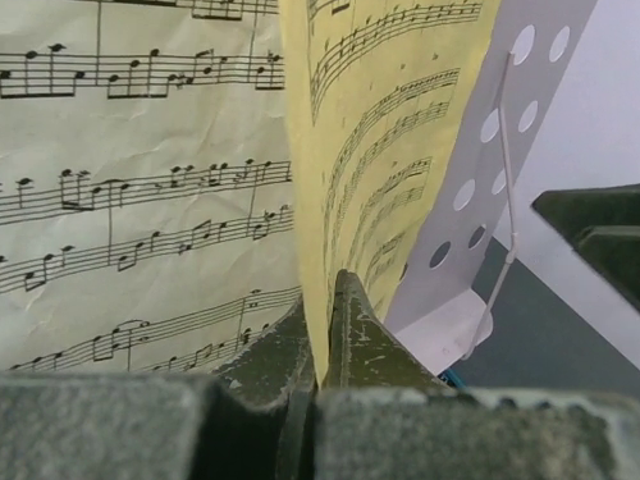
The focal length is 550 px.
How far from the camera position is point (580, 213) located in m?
0.289

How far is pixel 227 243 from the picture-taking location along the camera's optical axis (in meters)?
0.182

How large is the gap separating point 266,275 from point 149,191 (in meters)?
0.060

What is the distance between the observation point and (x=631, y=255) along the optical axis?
0.242 meters

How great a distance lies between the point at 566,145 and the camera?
0.795 m

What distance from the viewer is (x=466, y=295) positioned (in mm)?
400

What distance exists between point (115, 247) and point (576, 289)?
809 mm

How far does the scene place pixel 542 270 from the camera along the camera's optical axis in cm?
86.1

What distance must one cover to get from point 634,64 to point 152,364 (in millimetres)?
762

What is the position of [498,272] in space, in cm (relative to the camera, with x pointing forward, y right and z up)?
(77.5, 25.6, -4.6)

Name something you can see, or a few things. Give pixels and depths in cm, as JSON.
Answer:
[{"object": "white page", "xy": [13, 163], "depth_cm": 12.6}]

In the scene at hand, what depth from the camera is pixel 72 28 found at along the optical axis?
0.386 feet

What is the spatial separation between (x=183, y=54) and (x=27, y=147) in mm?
42

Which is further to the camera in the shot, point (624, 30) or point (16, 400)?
point (624, 30)

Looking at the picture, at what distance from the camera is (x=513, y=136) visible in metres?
0.312

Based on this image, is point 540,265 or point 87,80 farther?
point 540,265

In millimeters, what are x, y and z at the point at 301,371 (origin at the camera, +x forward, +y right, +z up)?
(82, -3, -19)

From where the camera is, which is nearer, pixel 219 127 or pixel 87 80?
pixel 87 80
